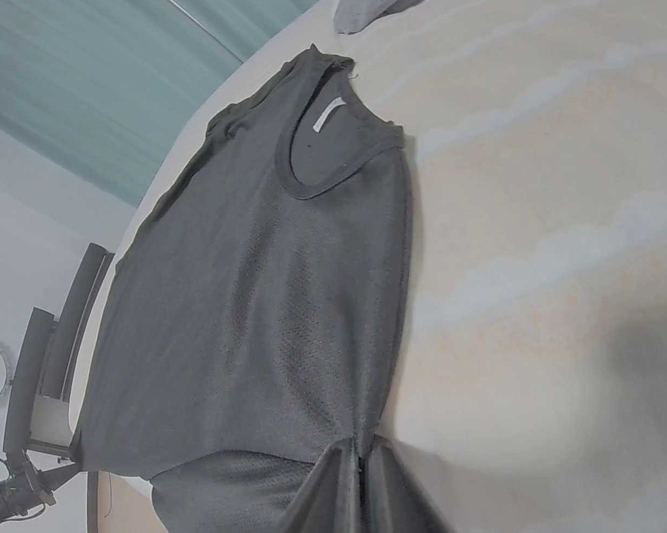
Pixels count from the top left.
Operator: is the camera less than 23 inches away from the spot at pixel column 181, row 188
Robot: Yep.
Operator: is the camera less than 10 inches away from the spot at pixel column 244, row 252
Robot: Yep.
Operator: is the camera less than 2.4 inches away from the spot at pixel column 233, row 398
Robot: Nope.
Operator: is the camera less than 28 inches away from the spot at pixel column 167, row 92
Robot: Nope.
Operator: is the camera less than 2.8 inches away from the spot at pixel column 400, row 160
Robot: Nope.
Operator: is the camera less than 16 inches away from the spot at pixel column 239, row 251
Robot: Yep.
